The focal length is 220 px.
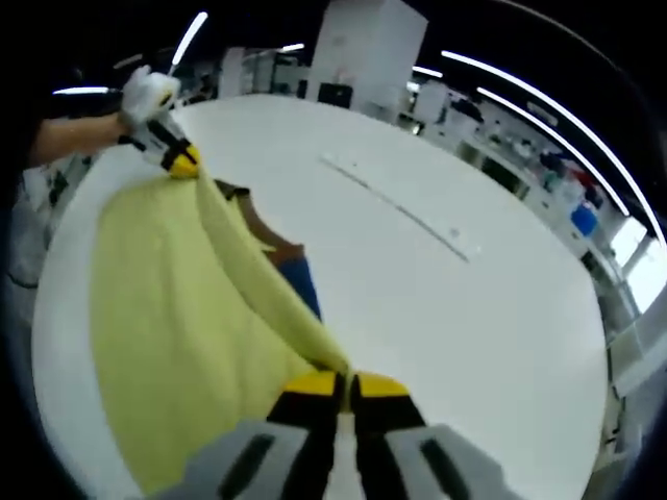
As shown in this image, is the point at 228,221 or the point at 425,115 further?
the point at 425,115

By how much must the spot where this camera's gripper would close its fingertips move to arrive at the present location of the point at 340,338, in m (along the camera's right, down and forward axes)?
(-0.013, -0.007, 0.022)

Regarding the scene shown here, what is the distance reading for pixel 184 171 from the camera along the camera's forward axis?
0.23 metres

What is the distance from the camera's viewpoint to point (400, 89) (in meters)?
1.69

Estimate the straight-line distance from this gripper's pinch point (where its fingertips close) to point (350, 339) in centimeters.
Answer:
2.5

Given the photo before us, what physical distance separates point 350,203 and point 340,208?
2.1 centimetres

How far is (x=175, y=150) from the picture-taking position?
0.20 m

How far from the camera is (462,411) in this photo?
122 mm

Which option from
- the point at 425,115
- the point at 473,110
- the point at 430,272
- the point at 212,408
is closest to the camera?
the point at 212,408

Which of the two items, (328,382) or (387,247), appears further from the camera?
(387,247)

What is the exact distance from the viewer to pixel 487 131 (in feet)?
11.06

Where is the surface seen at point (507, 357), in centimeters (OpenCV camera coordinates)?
(16.3, 8.7, 15.9)

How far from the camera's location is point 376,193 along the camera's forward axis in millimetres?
304

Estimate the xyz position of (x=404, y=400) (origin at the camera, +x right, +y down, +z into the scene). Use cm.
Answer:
(2.7, 5.5, 7.8)

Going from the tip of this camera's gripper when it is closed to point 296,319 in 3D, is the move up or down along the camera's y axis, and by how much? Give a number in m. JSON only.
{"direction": "up", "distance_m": 0.026}

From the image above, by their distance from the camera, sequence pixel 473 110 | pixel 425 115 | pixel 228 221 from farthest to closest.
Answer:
1. pixel 473 110
2. pixel 425 115
3. pixel 228 221

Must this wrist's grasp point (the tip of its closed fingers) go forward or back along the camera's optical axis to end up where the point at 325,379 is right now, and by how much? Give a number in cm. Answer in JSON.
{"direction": "back", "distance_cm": 3.0}

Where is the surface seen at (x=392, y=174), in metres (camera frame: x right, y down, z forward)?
(0.092, -0.175, 0.368)

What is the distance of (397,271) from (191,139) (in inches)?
22.74

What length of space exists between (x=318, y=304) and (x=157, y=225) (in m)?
0.20

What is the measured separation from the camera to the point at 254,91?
12.373 ft

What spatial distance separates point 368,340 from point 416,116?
2.42 metres

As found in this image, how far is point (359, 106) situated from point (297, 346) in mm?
2802

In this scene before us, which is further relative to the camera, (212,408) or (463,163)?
(463,163)

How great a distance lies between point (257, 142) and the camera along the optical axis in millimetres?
383

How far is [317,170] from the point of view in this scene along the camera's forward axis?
1.051 feet

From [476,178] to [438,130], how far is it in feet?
5.31
